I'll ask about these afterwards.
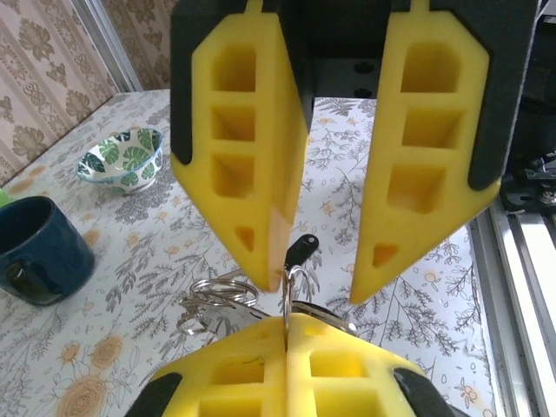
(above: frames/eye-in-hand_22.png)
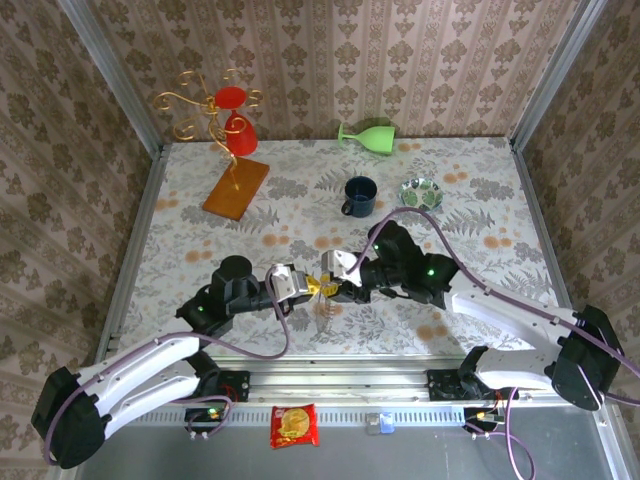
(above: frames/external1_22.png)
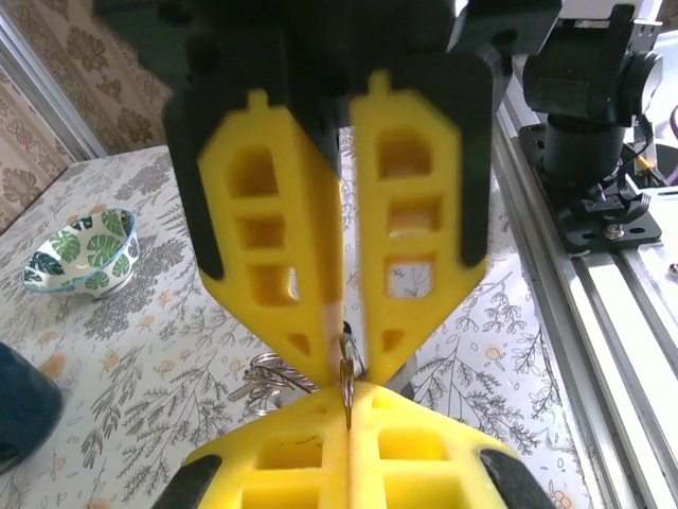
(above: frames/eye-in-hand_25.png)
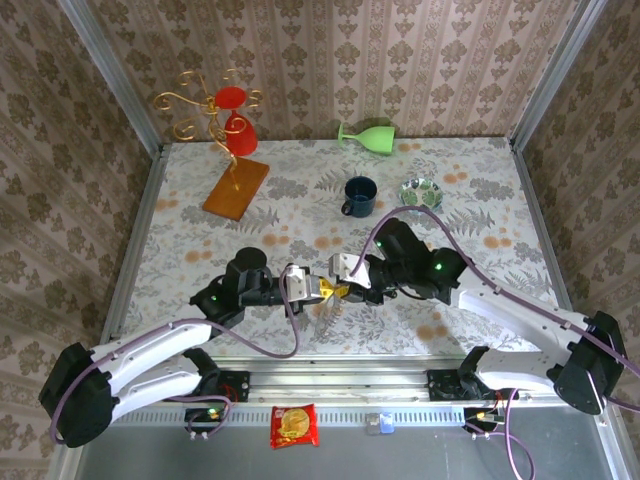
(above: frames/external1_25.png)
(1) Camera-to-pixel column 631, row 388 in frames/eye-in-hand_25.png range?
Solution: 254 mm.
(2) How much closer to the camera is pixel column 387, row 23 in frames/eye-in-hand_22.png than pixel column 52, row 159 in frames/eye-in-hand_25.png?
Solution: 637 mm.
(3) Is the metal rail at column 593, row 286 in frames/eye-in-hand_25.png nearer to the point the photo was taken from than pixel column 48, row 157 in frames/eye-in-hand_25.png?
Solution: Yes.
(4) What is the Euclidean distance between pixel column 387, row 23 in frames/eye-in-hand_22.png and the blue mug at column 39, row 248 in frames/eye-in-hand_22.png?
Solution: 351 mm.
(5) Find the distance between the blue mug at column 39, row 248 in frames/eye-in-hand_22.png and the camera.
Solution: 316 mm.
